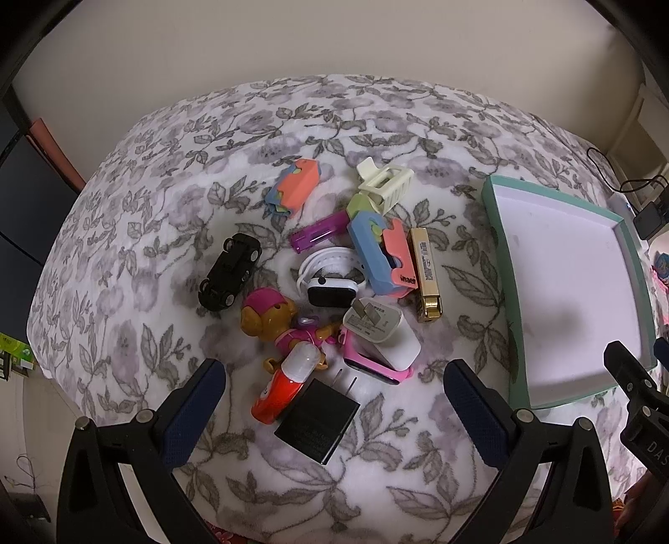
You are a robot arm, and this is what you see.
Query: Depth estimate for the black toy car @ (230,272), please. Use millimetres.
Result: About 211 mm from the camera.
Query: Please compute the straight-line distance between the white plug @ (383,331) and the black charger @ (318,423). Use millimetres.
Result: I get 76 mm.
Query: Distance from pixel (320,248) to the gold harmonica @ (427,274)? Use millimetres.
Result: About 100 mm.
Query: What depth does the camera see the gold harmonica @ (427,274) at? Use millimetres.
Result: Depth: 197 mm.
